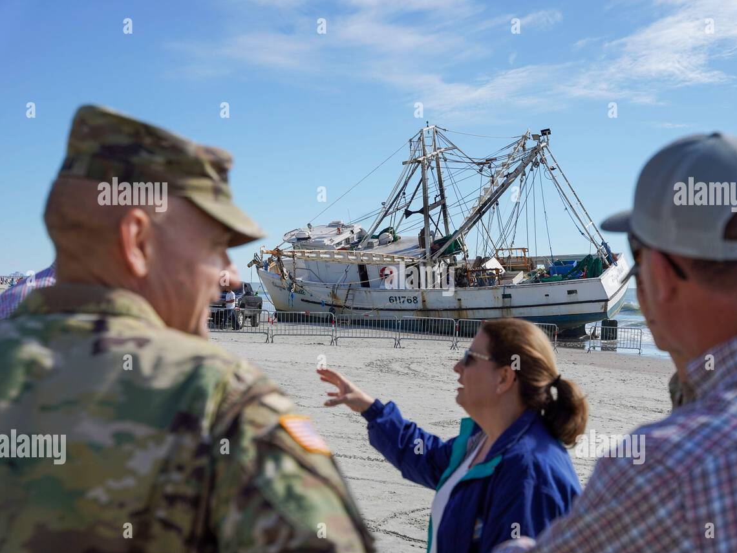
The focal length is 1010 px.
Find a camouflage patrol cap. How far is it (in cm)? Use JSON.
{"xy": [154, 162], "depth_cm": 117.9}
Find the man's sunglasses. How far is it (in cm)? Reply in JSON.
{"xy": [637, 257], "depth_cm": 131.3}
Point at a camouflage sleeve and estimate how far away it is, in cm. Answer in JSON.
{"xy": [278, 491], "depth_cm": 111.8}
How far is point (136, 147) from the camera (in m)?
1.180
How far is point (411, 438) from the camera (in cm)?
164.4
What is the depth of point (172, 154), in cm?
118.0
